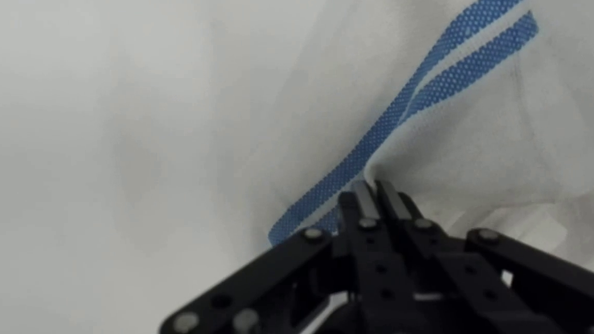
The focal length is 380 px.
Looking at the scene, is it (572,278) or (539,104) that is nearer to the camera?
(572,278)

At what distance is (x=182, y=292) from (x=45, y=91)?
17.8cm

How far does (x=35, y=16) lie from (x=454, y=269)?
0.301 meters

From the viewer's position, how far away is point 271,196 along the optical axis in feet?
0.805

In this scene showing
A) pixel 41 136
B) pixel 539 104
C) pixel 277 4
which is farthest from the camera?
pixel 41 136

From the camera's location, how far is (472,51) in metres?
0.163

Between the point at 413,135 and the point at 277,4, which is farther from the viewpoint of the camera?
the point at 277,4

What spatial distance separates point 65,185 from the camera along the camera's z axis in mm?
297

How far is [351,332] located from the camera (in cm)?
8.6

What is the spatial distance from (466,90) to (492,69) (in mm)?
14

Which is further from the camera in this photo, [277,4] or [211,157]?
[211,157]

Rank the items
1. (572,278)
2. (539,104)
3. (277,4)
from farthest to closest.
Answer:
1. (277,4)
2. (539,104)
3. (572,278)

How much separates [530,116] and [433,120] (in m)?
0.044

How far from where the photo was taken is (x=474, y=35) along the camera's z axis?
0.161 metres

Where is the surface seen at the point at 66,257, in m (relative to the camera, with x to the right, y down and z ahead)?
(-0.192, 0.075, 0.319)

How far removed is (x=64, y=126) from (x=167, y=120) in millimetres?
89

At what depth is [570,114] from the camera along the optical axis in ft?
0.563

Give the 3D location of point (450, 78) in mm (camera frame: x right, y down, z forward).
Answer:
(67, -39, 166)

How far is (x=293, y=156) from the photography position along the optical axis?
0.232 m

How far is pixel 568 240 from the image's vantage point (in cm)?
19.6

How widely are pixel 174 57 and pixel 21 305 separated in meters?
0.289

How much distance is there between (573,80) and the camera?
17.0 centimetres

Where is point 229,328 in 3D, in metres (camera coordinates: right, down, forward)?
(-0.015, 0.036, 0.084)
